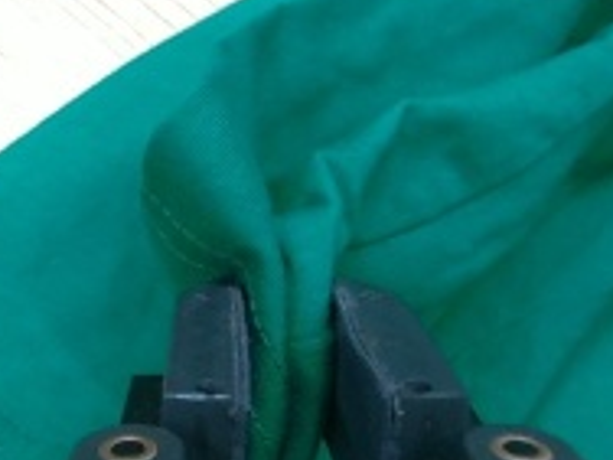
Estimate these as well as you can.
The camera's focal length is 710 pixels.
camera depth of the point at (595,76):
7.1 in
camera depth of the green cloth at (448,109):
6.6 in
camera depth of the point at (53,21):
8.8 in
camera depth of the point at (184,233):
4.9 in
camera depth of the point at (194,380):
3.1 in
